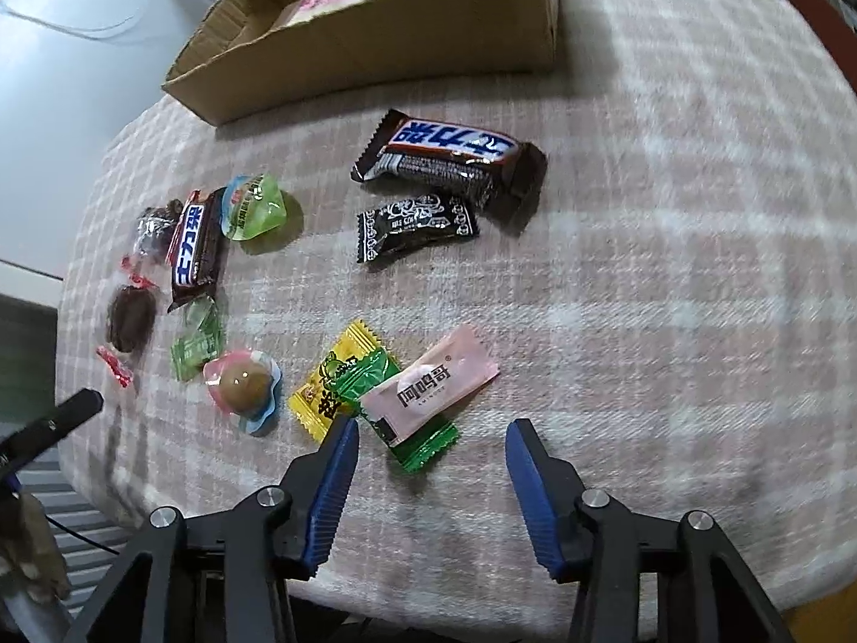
From the viewpoint of this photo, the cardboard box located at x=457, y=19 is 4.8 in away.
At its longest, the pink packet located at x=454, y=367 measures roughly 1.9 in.
The z-distance from the camera to the green wrapper located at x=376, y=367 is 5.6 in.
